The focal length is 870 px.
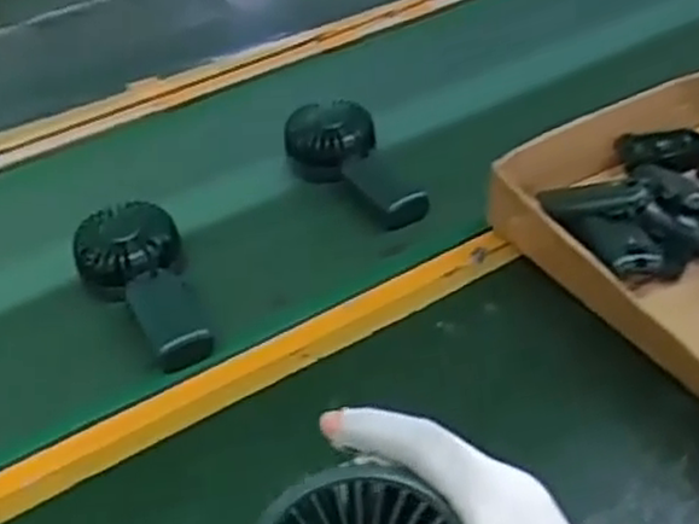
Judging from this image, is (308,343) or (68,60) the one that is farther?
(68,60)

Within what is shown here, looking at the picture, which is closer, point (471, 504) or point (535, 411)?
point (471, 504)

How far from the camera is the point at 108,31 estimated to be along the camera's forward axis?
115.5 centimetres

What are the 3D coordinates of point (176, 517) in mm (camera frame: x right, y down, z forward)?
(-104, 154, 523)

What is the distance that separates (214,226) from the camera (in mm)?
760

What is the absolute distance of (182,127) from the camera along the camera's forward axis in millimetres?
906

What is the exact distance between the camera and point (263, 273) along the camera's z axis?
714mm

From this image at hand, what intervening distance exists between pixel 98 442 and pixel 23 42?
76.9 centimetres

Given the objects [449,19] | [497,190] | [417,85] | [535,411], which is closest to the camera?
[535,411]

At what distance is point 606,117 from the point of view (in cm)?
73.1

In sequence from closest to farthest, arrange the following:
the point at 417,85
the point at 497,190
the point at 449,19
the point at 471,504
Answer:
the point at 471,504 < the point at 497,190 < the point at 417,85 < the point at 449,19

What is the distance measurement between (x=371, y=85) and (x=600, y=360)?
45.4 centimetres

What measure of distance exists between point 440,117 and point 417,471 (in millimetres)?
602

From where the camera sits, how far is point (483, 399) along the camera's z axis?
1.921 feet

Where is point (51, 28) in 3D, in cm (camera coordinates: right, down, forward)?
(-40.5, -31.7, 117.2)

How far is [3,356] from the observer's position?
716 mm

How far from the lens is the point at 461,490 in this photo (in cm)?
33.1

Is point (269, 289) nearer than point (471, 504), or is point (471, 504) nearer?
point (471, 504)

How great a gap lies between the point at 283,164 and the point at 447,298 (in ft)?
0.86

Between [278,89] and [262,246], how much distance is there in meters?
0.28

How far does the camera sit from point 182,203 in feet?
2.63

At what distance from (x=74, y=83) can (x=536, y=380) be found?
2.490ft

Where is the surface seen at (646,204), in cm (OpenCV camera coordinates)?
(22.7, -4.4, 66.7)
